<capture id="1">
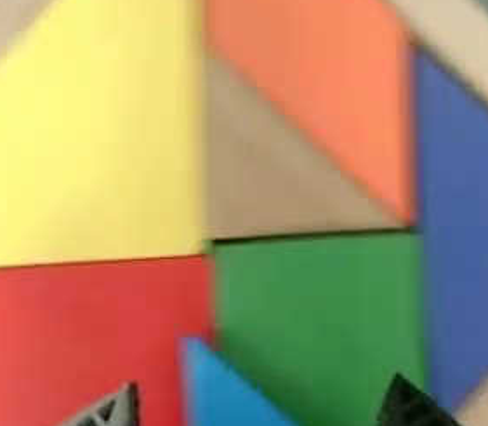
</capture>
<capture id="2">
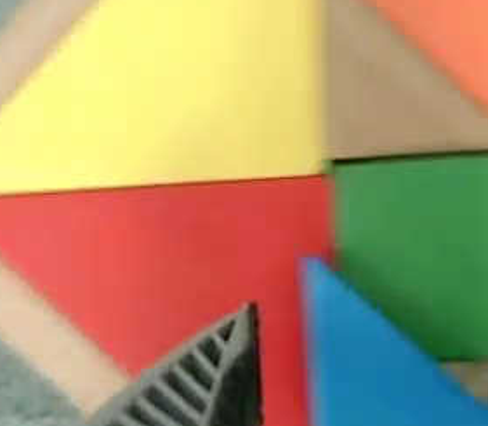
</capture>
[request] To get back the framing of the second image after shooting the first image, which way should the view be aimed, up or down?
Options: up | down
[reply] down
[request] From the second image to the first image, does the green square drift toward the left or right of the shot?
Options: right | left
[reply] left
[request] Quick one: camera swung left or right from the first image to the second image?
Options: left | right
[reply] left
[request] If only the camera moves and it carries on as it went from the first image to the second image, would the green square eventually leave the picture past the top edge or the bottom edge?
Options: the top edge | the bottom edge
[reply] the top edge
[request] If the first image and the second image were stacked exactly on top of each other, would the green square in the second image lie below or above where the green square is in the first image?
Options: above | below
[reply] above
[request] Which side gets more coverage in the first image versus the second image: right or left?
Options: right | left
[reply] right
